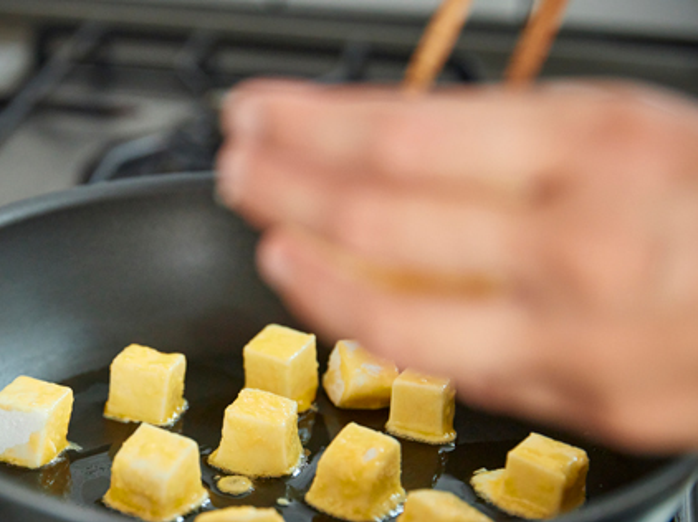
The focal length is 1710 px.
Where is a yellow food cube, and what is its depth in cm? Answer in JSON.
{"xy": [536, 479], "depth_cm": 48.1}
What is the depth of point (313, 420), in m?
0.540
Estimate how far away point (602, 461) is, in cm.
50.4
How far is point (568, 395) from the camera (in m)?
0.392
